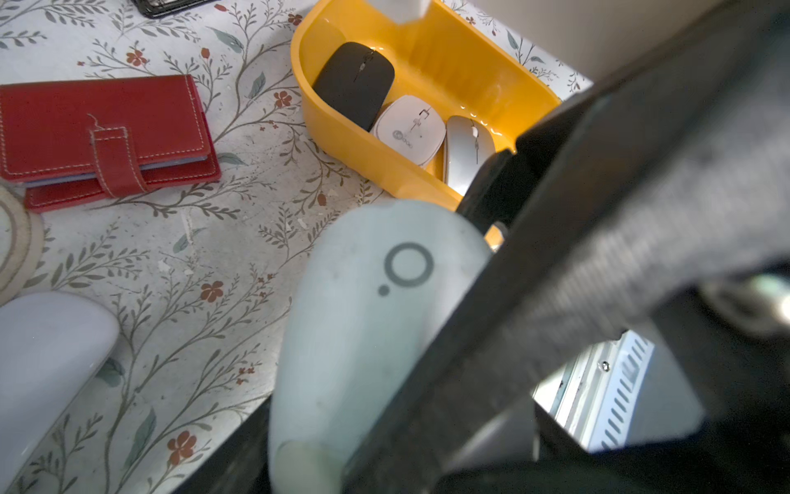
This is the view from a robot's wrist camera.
<question>Which side of the fingers is the grey mouse seen at (467, 139) on, and how far over? Use inches. Count right as positive.</question>
<answer>2.8</answer>
<question>fingers to the black mouse seen at (355, 79) how far
Use inches.</question>
<answer>9.5</answer>
<question>image from the wrist: is it up or down to get on the grey mouse seen at (467, 139)</question>
<answer>up</answer>
<question>Looking down the gripper's axis, how far ahead of the tips is the grey mouse seen at (467, 139)? Use inches.</question>
<answer>8.7</answer>
